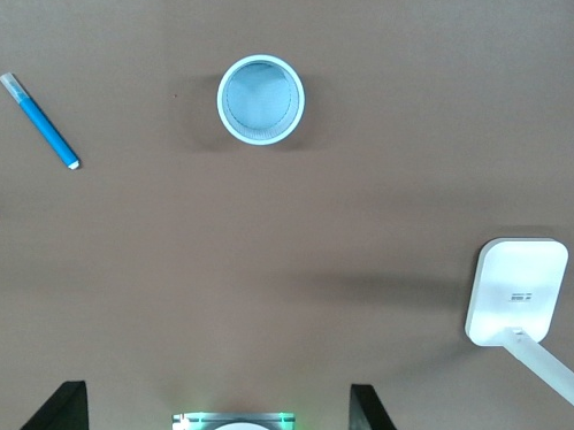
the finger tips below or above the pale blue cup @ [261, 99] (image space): below
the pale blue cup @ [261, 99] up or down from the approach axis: up
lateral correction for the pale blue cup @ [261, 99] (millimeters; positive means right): +25
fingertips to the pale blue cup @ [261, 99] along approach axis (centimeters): 41
